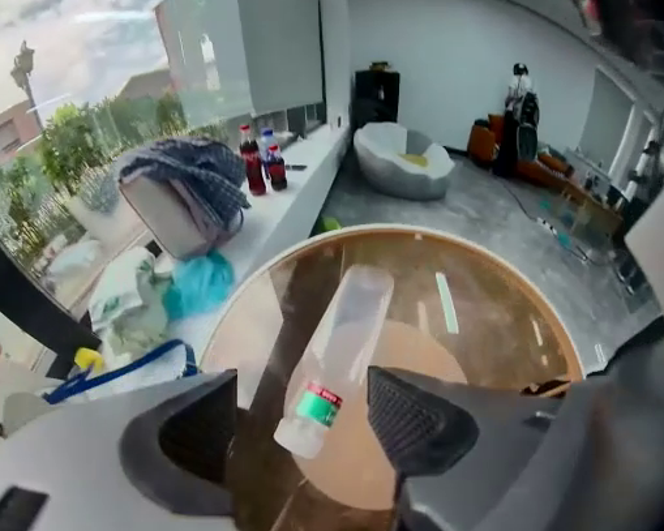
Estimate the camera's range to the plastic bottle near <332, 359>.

6.4in.

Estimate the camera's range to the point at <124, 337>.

8.0in.

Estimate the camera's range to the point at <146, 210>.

10.4in.

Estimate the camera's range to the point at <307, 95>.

46.7in.

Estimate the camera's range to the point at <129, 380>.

7.4in.

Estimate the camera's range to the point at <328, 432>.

5.3in.

